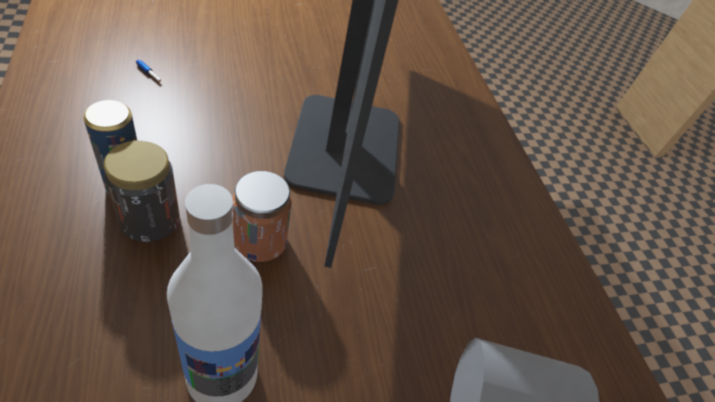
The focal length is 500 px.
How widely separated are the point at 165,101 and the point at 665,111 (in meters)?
2.060

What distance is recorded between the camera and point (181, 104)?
32.26 inches

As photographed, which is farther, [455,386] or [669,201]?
[669,201]

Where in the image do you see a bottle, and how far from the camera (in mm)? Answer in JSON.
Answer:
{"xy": [215, 303], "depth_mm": 381}

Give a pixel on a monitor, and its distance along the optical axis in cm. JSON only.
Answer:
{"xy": [382, 133], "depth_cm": 84.5}

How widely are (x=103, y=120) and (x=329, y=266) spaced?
1.032 feet

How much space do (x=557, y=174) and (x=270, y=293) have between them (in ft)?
5.357

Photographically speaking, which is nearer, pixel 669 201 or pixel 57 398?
pixel 57 398

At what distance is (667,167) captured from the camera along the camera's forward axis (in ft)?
6.987

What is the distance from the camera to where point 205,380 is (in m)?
0.471

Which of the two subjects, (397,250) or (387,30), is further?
(397,250)

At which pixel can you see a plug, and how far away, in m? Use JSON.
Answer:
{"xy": [147, 69], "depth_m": 0.843}

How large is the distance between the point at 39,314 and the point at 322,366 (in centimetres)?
32.3

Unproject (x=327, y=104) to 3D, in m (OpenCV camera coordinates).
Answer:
(-0.052, -0.166, 0.868)

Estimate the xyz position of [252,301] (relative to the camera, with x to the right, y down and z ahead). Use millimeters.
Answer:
(-85, 81, 406)

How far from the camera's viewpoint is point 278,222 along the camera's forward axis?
59.9 centimetres

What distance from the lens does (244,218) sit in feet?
1.933

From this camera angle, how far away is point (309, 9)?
3.526 ft

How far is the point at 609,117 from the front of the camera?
2295mm

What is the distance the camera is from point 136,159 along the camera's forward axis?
0.581m

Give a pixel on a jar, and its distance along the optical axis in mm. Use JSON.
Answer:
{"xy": [261, 215], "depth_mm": 581}
